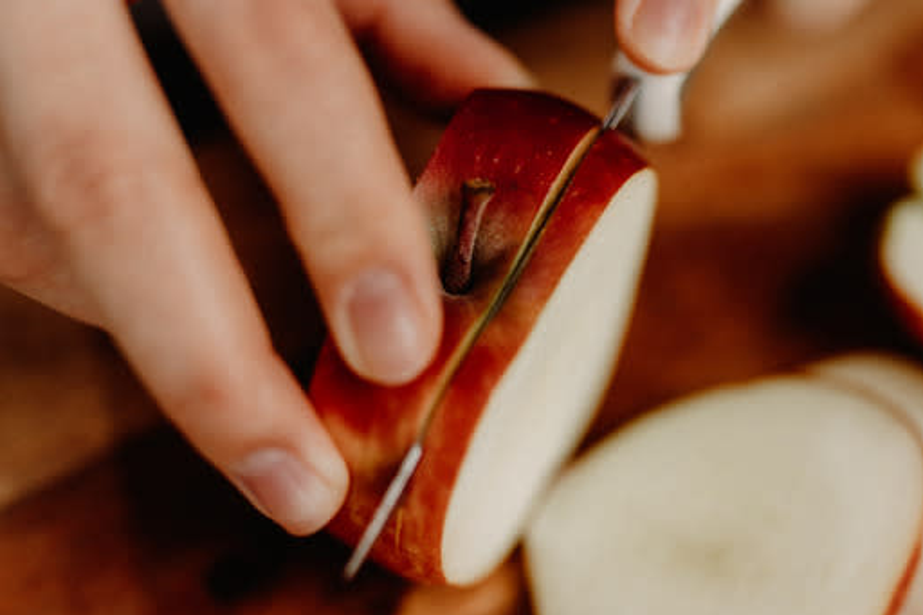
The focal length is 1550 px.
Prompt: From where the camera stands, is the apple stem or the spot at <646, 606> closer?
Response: the apple stem

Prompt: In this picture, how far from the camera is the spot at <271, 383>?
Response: 204 millimetres

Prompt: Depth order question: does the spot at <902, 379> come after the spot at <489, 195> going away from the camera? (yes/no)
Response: yes

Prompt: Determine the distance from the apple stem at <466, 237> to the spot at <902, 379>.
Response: 97 millimetres

